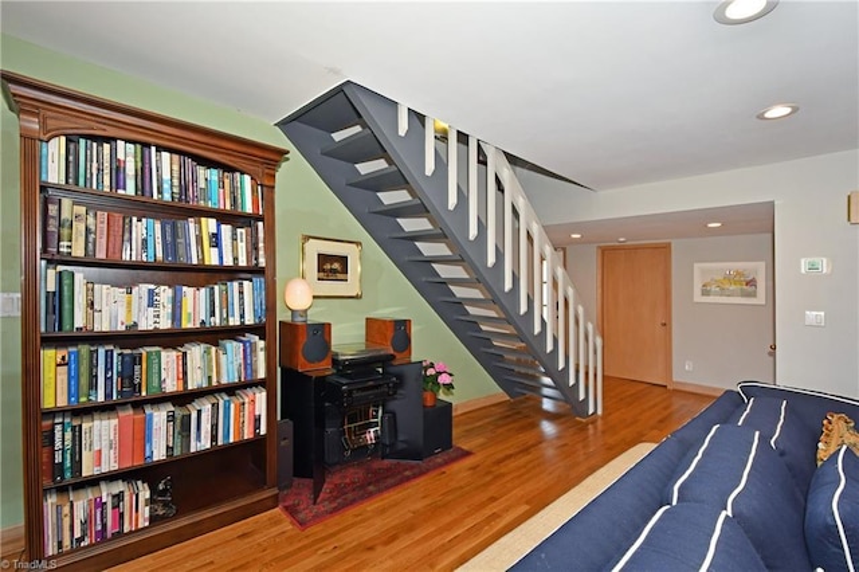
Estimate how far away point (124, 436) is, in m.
1.952
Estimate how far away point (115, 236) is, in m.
1.971
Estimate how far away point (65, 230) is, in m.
1.823
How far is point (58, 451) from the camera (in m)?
1.775
